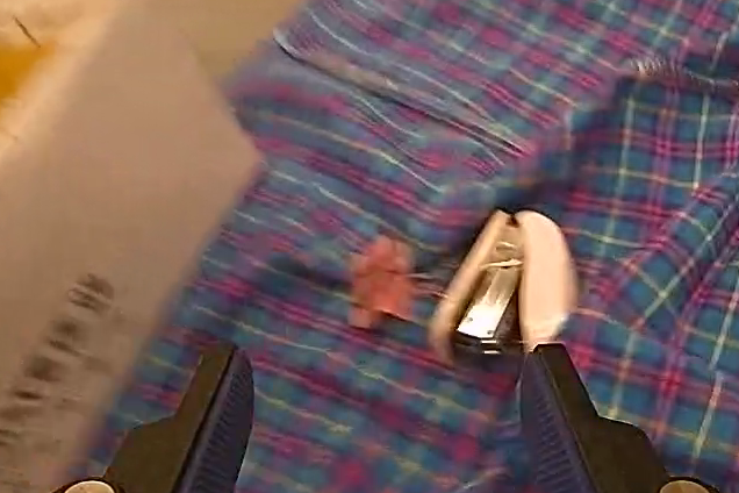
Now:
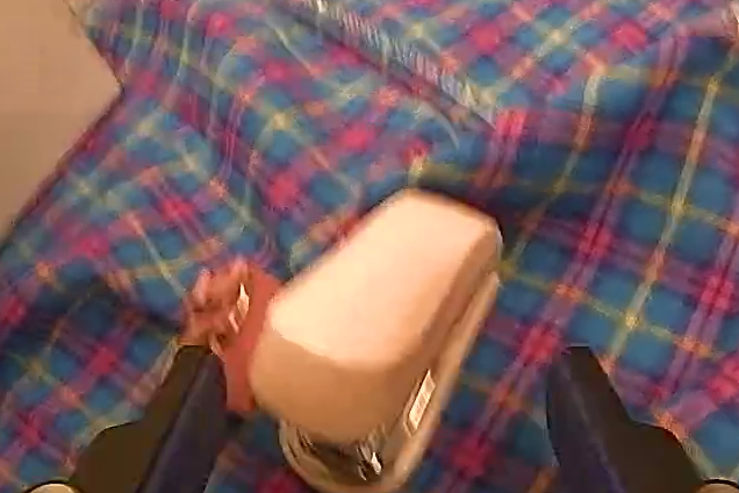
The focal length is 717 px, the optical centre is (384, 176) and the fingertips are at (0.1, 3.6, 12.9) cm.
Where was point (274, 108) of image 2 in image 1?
[379, 150]
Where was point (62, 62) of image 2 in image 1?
[223, 140]
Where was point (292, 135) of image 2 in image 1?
[394, 163]
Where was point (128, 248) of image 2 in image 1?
[309, 244]
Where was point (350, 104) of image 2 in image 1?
[424, 142]
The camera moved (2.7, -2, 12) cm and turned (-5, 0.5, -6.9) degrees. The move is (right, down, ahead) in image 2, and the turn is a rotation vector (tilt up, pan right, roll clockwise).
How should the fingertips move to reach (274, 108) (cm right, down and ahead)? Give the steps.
In image 1: (379, 150)
Lens distortion: small
Corrected for the turn = (379, 150) rotated by (5, -0.5, 6.9) degrees = (380, 86)
Parallax in x = 380 - 274 = 106 px
Pixels from centre = 380 - 384 = -4 px
Depth = (focal length × move right - pixels from centre × move ahead) / parallax = (717 × 2.7 - (-4) × 12) / 106 = (1935.9 - (-48)) / 106 = 1983.9 / 106 = 18.7 cm
Right of the camera = (x - centre x) × depth / focal length = (274 - 384) × 18.7 / 717 = -2.9 cm
Down from the camera = (y - centre y) × depth / focal length = (108 - 176) × 18.7 / 717 = -1.8 cm
Offset = (right, down, depth) - fingertips = (-2.9, -1.8, 18.7) - (0.1, 3.6, 12.9) = (-3.0, -5.4, 5.8) cm
Would the fingertips close on that exact spot? no
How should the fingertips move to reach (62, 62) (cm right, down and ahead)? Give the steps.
In image 1: (223, 140)
Lens distortion: too large to triangulate
Depth by eye ≈ 20.0 cm
Right of the camera ≈ -9.8 cm
Down from the camera ≈ -3.5 cm
Offset = (right, down, depth) - fingertips = (-9.8, -3.5, 20.0) - (0.1, 3.6, 12.9) = (-9.9, -7.1, 7.1) cm
Would the fingertips close on that exact spot? no
